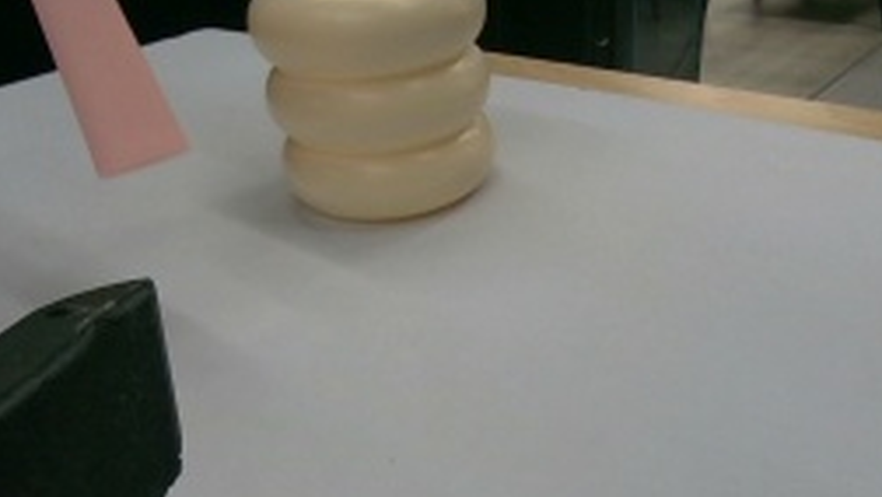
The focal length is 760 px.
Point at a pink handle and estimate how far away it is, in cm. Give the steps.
Position in the image: (127, 120)
Opposite edges: (50, 41), (121, 12)
Apparent span = sqrt((121 - 50)**2 + (41 - 12)**2) = 77 px
True span ~ 2.4 cm
Distance = focal length * true span / apparent span = 760 * 2.4 / 77 = 23.7 cm
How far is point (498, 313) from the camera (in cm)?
28.1
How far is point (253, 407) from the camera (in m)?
0.247
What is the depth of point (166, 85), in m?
0.551
